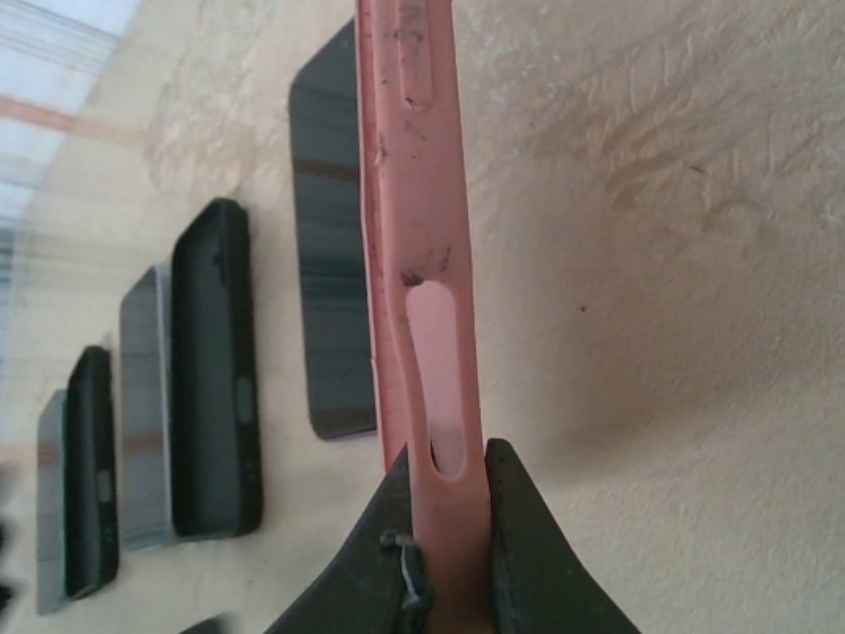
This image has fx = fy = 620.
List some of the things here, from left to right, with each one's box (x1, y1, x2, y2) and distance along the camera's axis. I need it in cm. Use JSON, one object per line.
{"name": "gray smartphone", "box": [36, 390, 68, 615], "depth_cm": 41.9}
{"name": "black phone case", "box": [63, 347, 118, 601], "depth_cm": 39.8}
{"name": "gray smartphone", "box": [118, 265, 175, 550], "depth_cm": 32.4}
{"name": "black phone case", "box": [169, 199, 263, 539], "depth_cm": 27.9}
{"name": "black smartphone", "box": [288, 21, 377, 438], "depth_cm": 24.0}

